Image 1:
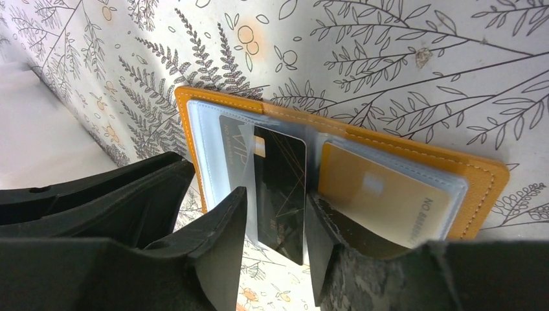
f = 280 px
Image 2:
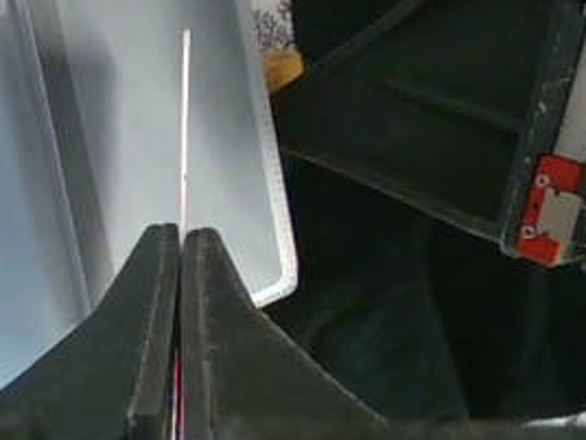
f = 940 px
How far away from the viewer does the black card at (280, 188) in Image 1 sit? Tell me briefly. Depth: 148 millimeters.
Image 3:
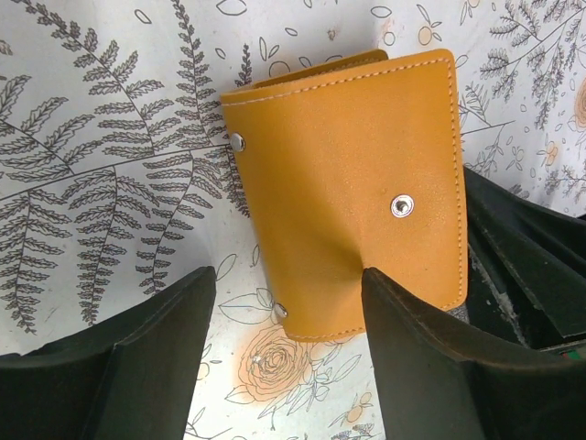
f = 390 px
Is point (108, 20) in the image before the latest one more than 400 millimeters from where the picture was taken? No
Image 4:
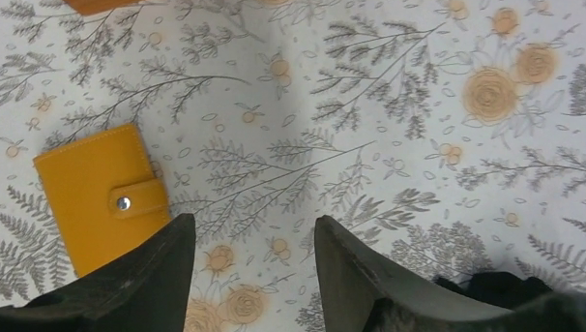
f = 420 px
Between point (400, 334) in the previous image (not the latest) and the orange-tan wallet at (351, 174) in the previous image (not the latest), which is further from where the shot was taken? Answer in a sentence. The orange-tan wallet at (351, 174) in the previous image (not the latest) is the more distant one.
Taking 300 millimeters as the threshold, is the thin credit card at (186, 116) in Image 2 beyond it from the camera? No
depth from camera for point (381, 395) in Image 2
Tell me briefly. Approximately 260 millimeters.
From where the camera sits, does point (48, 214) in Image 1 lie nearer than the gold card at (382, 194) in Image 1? No
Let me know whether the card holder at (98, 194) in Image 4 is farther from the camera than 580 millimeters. No
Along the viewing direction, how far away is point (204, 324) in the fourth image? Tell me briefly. Estimated at 305 millimeters.
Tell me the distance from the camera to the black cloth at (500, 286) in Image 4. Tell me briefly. Roughly 305 millimeters from the viewpoint.
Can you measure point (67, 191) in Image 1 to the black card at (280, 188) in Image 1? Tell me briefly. roughly 119 millimeters
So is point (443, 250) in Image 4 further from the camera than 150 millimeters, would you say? Yes
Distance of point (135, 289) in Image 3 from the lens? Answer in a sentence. It's about 137 millimeters away.
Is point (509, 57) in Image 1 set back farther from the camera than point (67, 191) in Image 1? No
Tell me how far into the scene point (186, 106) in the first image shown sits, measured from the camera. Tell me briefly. Around 163 millimeters.
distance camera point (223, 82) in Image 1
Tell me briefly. Roughly 148 millimeters.
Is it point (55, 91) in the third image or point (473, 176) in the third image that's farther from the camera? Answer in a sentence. Point (473, 176) in the third image is further.
